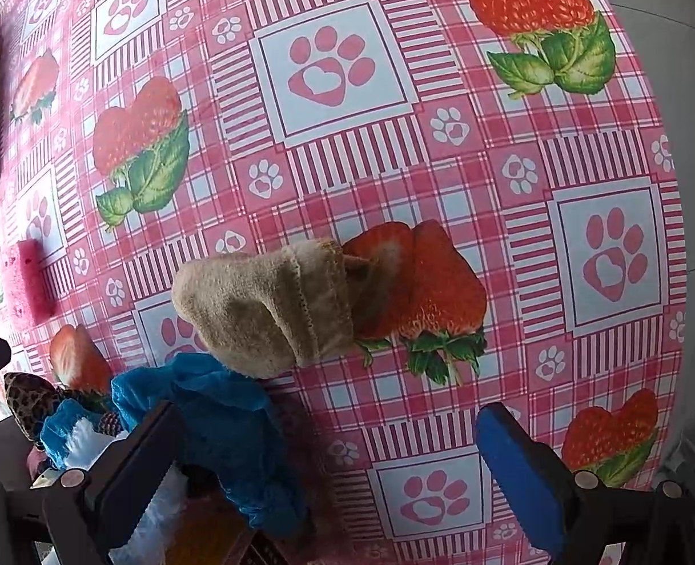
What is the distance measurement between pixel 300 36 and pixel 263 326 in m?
0.149

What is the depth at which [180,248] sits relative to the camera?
7.08 inches

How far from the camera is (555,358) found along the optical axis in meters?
0.159

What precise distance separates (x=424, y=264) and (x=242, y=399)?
11.0 centimetres

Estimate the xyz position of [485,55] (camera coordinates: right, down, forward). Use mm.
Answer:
(70, -114, 140)

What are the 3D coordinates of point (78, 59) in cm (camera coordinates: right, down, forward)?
(-20.1, -17.7, 16.9)

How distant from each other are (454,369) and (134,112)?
23.7cm

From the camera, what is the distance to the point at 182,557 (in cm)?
14.0

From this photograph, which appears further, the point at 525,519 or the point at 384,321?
the point at 384,321

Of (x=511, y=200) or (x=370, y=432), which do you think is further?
(x=370, y=432)

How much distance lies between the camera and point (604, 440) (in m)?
0.160

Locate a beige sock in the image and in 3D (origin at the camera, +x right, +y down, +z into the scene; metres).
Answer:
[268, 307], at (-0.027, 0.008, 0.116)

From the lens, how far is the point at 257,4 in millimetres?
150

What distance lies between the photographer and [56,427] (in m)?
0.143

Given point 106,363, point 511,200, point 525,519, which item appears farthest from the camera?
point 106,363

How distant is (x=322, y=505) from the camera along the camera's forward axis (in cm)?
19.6

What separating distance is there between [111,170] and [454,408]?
248 millimetres

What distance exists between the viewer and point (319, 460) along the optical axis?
0.189m

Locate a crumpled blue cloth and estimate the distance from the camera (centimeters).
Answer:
(222, 415), 15.3 centimeters
